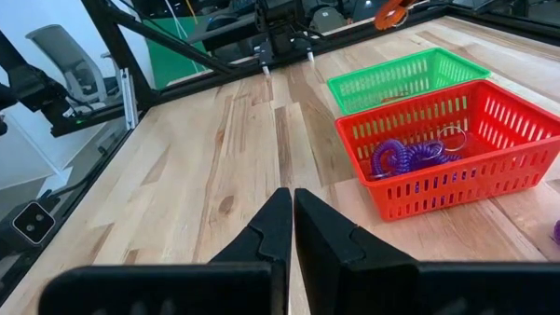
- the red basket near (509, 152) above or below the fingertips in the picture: above
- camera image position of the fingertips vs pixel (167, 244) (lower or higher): higher
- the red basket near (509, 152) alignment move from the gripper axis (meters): 0.169 to the right, then 0.024 down
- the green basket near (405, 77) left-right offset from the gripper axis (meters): 0.177 to the right
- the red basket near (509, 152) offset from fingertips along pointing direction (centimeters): 10.9
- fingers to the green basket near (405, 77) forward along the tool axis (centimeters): 31.2
